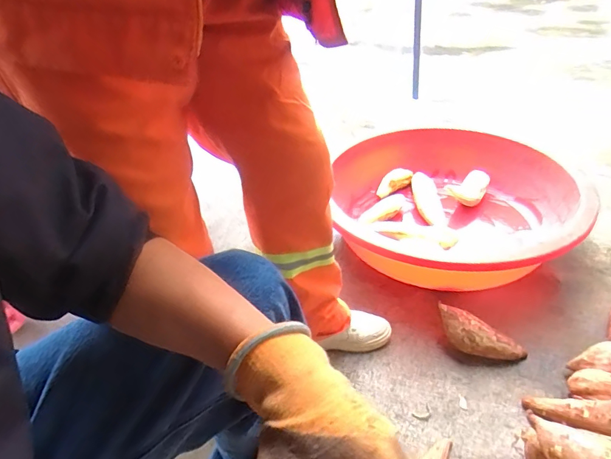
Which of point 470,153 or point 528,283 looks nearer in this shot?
point 528,283

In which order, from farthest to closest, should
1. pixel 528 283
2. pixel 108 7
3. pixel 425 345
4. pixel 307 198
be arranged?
1. pixel 528 283
2. pixel 425 345
3. pixel 307 198
4. pixel 108 7

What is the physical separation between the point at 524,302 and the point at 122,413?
3.058ft

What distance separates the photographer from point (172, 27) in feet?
1.194

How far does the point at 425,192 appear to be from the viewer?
1339 mm

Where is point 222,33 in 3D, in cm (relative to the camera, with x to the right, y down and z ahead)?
(-9.9, -23.2, 50.1)

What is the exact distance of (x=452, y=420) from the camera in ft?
2.001

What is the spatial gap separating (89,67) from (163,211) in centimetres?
20.8

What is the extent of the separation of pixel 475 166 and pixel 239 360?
121.9 cm

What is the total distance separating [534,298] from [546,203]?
1.100ft

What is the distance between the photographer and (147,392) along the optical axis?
0.373 meters

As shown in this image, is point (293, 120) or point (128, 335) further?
point (293, 120)

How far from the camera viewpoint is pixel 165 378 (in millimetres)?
373

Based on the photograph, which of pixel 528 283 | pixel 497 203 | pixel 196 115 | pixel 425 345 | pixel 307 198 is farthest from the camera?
pixel 497 203

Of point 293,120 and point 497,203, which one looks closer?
point 293,120

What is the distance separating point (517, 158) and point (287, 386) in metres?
1.234

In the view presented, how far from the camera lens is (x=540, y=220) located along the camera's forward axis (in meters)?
1.211

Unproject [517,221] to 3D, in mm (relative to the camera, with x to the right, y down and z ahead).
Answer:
(625, -24, 1240)

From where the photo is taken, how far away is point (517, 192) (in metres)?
1.263

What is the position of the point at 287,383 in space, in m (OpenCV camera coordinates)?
(-0.011, 0.101, 0.277)

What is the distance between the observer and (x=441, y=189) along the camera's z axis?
1.341m

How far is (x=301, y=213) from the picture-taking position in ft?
2.378

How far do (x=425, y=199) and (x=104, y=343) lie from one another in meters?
1.131
